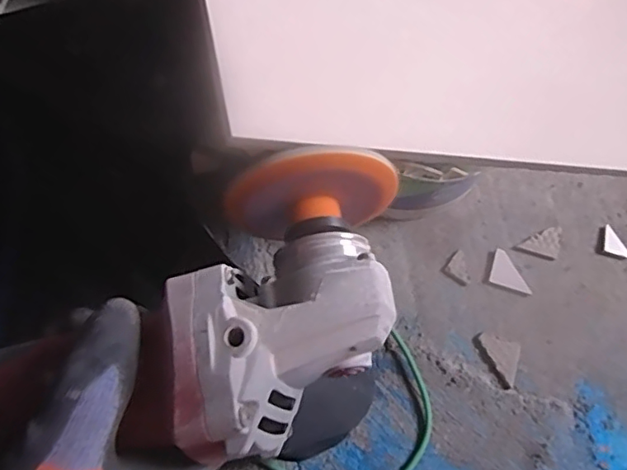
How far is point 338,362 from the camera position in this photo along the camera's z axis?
222mm

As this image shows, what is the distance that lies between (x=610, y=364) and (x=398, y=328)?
276 mm

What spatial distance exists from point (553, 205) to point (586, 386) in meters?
0.25

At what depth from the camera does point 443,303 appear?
0.74 meters

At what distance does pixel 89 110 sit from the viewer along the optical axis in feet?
1.51

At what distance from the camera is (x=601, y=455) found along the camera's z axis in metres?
0.66

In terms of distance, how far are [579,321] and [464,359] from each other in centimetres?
16.8

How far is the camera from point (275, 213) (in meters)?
0.25

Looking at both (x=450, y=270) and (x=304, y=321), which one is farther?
(x=450, y=270)

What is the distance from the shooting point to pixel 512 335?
715mm

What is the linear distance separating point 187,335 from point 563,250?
2.269 ft

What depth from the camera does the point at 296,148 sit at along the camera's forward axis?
22.2 cm

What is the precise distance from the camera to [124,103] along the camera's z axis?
1.592 ft

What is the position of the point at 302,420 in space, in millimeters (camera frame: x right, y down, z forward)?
(-11, 180, 545)

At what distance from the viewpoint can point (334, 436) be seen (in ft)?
1.92

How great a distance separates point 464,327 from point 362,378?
21.0 centimetres

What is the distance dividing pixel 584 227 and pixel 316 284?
2.274 feet

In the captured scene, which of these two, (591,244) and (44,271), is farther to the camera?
(591,244)

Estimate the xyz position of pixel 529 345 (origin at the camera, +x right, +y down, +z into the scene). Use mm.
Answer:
(277, 142, 711)

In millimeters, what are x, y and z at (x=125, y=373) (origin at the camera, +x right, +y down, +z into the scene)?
(-68, 50, 206)

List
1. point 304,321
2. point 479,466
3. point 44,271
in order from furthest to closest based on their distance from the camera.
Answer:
point 479,466, point 44,271, point 304,321

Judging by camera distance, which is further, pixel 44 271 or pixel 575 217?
pixel 575 217

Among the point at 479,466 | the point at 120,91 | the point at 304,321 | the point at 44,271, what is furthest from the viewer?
the point at 479,466
